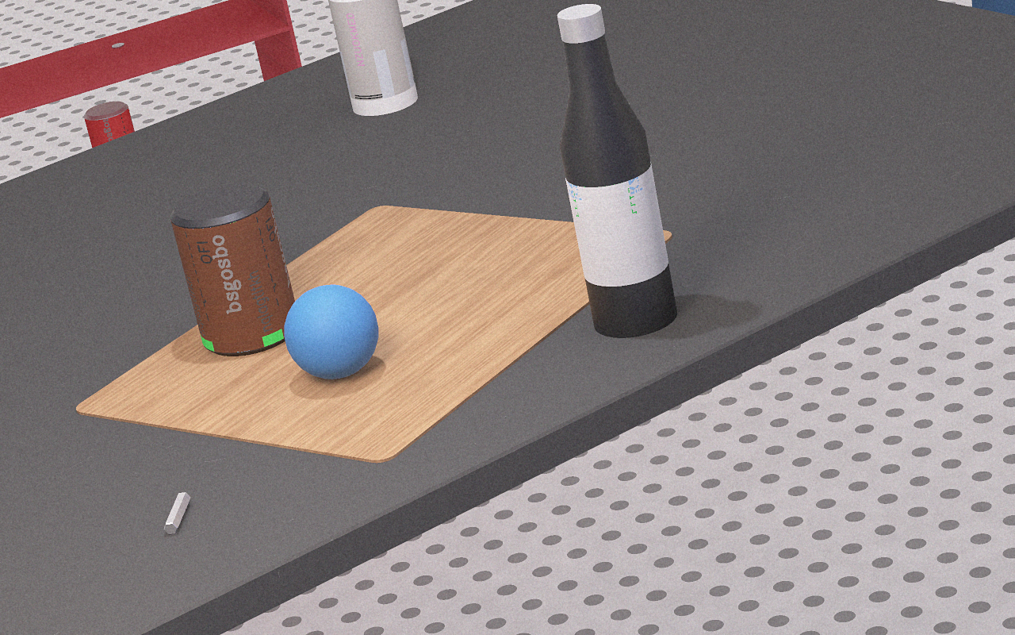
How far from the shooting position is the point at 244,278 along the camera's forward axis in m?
1.877

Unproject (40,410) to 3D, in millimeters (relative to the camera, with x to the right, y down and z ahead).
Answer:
(-340, 68, 1889)

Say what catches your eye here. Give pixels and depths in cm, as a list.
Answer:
- ball (331, 332): 179.6 cm

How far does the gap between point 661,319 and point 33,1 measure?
15.792 feet

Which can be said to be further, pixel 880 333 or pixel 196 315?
pixel 880 333

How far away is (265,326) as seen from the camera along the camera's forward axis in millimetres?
1896

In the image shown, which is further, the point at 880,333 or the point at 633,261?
the point at 880,333

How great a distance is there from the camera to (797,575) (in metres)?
3.215

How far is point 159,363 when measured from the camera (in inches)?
75.61

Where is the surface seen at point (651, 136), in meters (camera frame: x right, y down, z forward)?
(0.121, -0.152, 2.169)

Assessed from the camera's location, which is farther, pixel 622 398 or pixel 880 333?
pixel 880 333

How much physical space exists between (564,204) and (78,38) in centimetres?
411.8

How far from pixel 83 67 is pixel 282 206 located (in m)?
1.648

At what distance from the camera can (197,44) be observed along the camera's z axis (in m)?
3.748

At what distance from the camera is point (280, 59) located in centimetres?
385.6

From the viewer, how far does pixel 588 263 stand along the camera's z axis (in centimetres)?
180.3

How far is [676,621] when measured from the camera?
3170 mm

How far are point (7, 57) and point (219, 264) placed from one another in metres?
4.251
